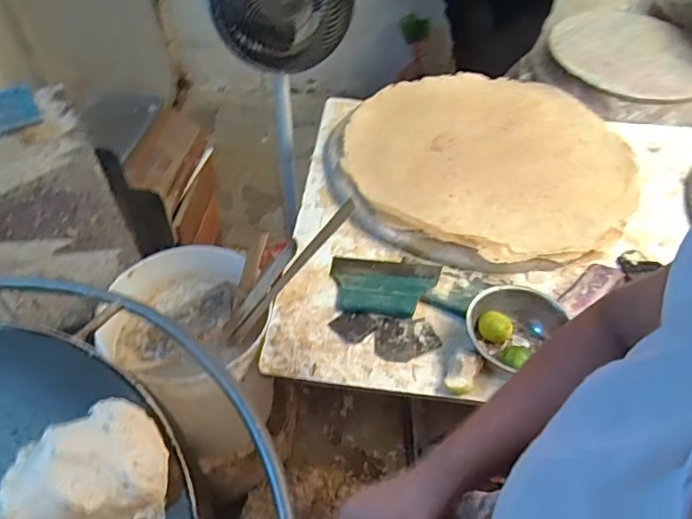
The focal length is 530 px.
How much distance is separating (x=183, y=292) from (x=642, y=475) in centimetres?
92.5

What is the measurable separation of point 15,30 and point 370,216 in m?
1.125

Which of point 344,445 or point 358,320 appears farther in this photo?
point 344,445

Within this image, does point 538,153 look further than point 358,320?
Yes

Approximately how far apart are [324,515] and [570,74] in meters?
1.638

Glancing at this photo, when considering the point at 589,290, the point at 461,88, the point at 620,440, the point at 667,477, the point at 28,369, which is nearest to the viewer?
the point at 667,477

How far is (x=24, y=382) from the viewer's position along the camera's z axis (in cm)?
59.0

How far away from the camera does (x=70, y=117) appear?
87.4cm

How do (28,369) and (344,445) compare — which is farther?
(344,445)

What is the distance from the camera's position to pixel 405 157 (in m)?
1.115

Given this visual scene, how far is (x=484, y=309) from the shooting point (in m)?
0.859

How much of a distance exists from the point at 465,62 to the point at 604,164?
1.133 metres

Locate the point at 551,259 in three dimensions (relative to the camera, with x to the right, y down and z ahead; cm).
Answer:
(37.0, -0.1, 94.8)

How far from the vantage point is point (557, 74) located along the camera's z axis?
186.5 centimetres

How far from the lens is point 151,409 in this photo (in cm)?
56.6

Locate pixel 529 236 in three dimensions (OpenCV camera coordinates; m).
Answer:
(0.337, -0.042, 0.969)

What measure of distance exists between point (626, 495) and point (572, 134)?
1.108m

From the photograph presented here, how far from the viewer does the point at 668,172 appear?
1.194m

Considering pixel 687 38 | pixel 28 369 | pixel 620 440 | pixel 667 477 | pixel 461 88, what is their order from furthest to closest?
1. pixel 687 38
2. pixel 461 88
3. pixel 28 369
4. pixel 620 440
5. pixel 667 477

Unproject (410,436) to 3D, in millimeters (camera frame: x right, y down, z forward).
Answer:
(175, 477, 1425)

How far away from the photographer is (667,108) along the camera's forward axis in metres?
1.752

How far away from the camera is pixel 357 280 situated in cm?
92.6

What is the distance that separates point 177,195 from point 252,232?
0.499 m
